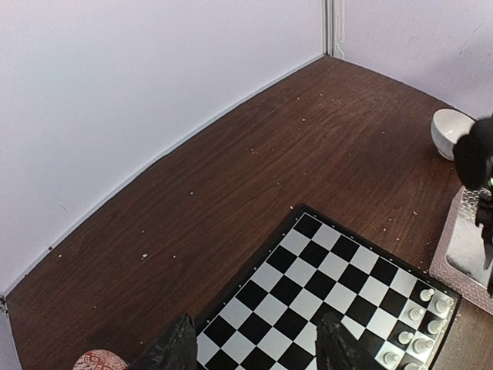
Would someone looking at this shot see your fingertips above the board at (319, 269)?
No
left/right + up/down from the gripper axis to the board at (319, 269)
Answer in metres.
Right by 0.083 m, down by 0.138 m
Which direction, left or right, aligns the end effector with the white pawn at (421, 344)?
Right
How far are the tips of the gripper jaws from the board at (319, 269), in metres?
0.250 m
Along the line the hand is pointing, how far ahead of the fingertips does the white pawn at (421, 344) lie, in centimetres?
7.5 cm
